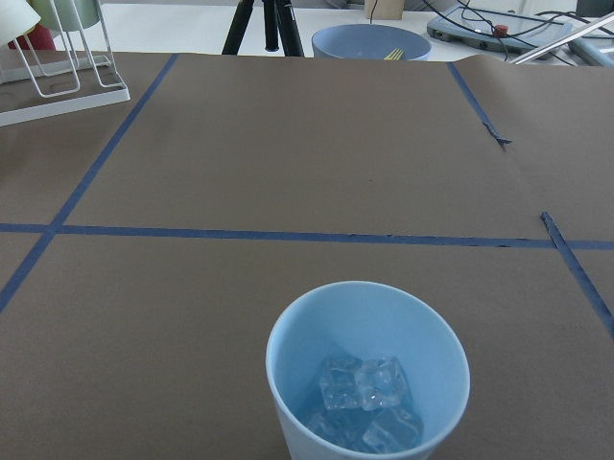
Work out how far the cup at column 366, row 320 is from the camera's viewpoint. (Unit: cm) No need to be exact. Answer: About 22 cm.
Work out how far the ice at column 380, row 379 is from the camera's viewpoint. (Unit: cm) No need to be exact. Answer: About 22 cm.
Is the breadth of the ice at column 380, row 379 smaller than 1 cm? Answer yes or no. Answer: No.
